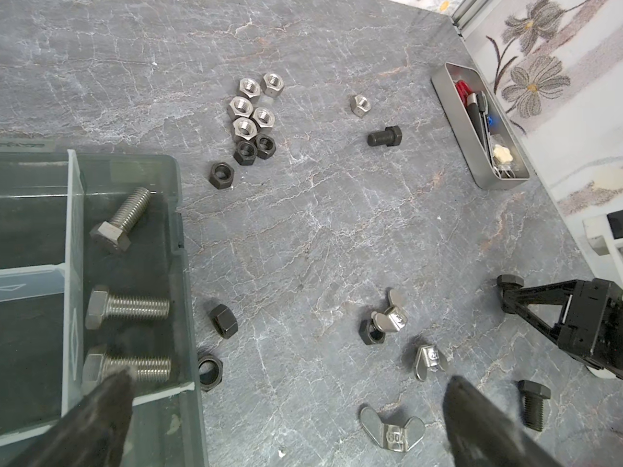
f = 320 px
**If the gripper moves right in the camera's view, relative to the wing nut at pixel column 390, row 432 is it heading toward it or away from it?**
toward it

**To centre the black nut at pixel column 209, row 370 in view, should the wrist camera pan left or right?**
left

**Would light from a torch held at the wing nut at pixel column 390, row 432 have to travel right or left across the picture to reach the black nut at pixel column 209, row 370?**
left

